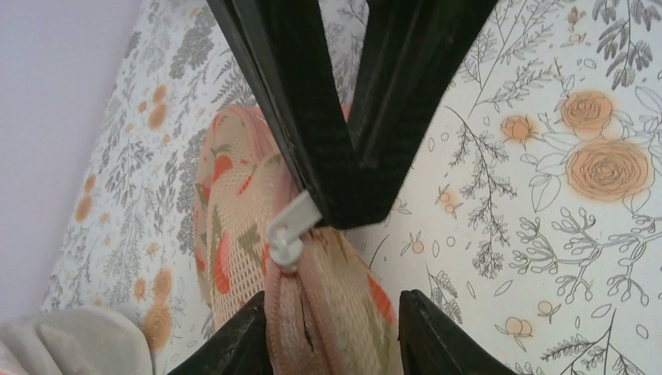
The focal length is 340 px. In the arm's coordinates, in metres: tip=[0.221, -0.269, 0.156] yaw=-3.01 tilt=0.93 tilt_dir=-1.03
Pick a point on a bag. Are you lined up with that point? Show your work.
Bag: pixel (332, 328)
Going straight down, the gripper lands at: (338, 308)
Gap right in the picture ≈ 0.005 m
Gap up in the picture ≈ -0.006 m
Picture right, in the arm's axes = (cos(yaw), sin(yaw)) = (cos(-3.01), sin(-3.01)) = (-0.991, -0.131)
Picture up, in the arm's axes = (-sin(yaw), cos(yaw)) = (0.131, -0.991)
Move = gap right × picture right + gap up × picture up = 0.005 × (-0.991, -0.131) + (-0.006) × (0.131, -0.991) = (-0.006, 0.005) m
Goal = tip + move = (0.221, -0.269) + (-0.006, 0.005) = (0.215, -0.264) m
Length of the move = √((-0.006)² + 0.005²) = 0.008 m
Lined up (within 0.02 m)? 0.008 < 0.02, so yes
